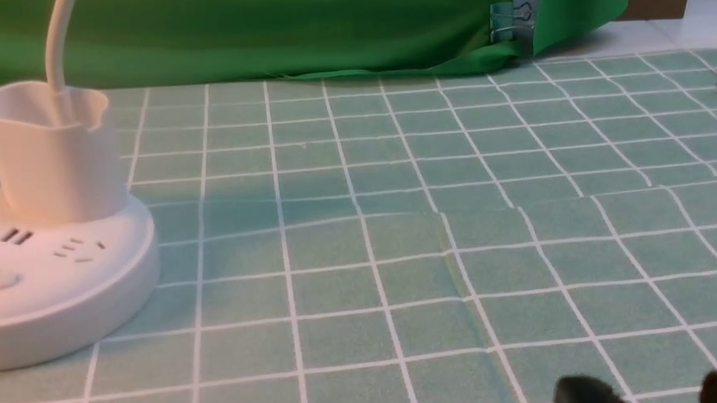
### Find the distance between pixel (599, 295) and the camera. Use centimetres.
Estimated at 38.9 centimetres.

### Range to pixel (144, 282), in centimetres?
Its depth is about 38.0 centimetres.

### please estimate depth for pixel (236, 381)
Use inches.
Somewhere near 13.3 inches.

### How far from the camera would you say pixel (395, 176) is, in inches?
About 19.5 inches from the camera.

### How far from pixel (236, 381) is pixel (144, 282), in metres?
Estimated: 0.079 metres.

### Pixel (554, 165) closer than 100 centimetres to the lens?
yes

